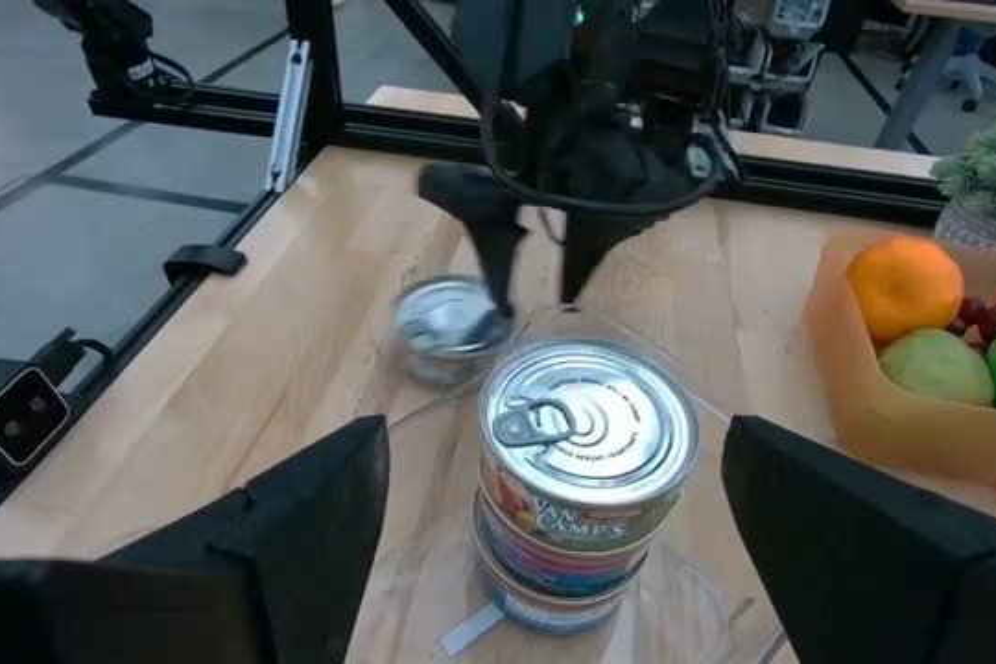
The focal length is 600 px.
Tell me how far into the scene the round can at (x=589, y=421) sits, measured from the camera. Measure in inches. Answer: 8.6 in
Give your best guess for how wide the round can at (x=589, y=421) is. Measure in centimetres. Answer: 7.5 cm
